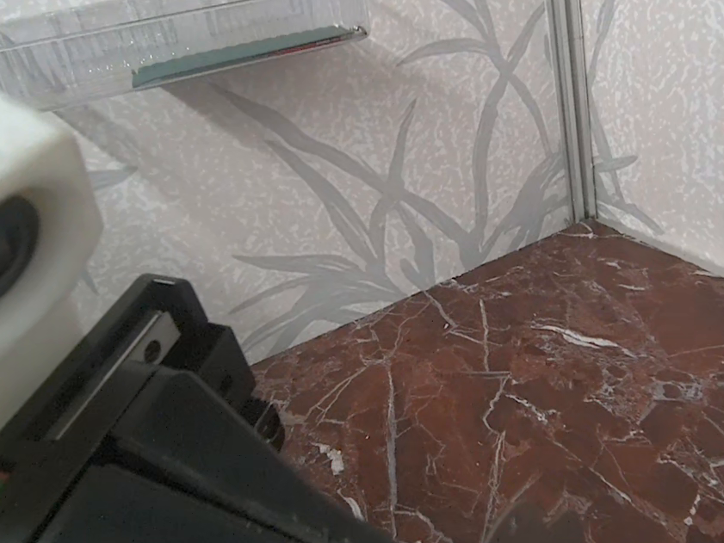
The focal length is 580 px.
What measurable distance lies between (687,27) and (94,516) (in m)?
0.70

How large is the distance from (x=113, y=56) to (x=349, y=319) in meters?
0.42

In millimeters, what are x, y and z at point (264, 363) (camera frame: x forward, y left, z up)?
(739, 116, -106)

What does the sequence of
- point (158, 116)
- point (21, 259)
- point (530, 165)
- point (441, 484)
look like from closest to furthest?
point (21, 259)
point (441, 484)
point (158, 116)
point (530, 165)

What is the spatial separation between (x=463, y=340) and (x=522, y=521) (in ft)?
0.81

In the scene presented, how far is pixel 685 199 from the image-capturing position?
2.270ft

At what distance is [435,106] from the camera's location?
0.78 metres

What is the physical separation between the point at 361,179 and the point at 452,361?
0.27m

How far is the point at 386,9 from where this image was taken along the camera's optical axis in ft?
2.36

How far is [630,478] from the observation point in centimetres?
43.9

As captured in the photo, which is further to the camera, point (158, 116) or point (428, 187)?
point (428, 187)

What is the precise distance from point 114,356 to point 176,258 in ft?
2.02

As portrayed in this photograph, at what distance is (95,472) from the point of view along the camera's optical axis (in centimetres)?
12.4

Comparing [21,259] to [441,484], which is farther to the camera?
[441,484]

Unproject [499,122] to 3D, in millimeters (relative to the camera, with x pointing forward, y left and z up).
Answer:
(813, -200, 200)

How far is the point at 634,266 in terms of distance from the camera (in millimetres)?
695

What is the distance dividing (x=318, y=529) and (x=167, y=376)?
0.157 ft

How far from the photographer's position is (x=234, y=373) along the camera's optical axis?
0.18 metres

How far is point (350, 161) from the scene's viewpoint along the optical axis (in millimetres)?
772

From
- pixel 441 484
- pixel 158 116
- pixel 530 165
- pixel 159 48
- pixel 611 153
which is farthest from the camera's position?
pixel 530 165

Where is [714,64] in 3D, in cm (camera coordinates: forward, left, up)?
(58.9, -38.5, 21.0)

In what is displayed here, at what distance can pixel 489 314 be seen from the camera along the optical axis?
69.0 centimetres

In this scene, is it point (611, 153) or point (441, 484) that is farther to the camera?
point (611, 153)
